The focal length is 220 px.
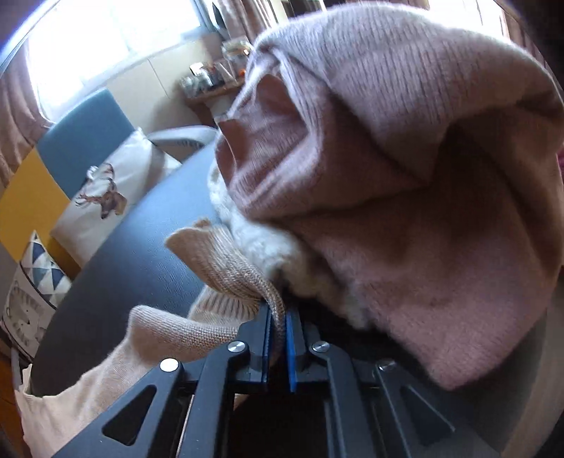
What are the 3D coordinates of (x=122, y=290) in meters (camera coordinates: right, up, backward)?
(-0.175, -0.053, -0.190)

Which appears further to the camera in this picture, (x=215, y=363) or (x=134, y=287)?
(x=134, y=287)

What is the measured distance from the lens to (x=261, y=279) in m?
0.10

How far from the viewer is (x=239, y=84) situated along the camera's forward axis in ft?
2.27

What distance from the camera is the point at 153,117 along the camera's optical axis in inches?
32.82

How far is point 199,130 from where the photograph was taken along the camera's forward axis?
45.7 centimetres

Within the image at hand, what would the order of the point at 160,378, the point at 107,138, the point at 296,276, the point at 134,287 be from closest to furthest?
the point at 160,378 → the point at 296,276 → the point at 134,287 → the point at 107,138

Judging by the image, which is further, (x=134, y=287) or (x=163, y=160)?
(x=163, y=160)

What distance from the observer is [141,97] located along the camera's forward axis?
731mm

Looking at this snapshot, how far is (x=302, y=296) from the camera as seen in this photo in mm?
103

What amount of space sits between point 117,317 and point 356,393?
22.9 centimetres

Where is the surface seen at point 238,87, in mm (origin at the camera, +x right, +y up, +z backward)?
(-163, 642, -699)

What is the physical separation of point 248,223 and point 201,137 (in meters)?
0.43

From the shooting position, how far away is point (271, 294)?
9.8 centimetres

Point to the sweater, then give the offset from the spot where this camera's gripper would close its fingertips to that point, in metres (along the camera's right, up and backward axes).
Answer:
(225, 268), offset (-0.030, 0.023, 0.015)

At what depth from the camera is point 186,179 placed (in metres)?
0.28

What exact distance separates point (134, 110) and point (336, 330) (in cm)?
121.6

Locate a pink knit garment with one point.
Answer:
[405,176]
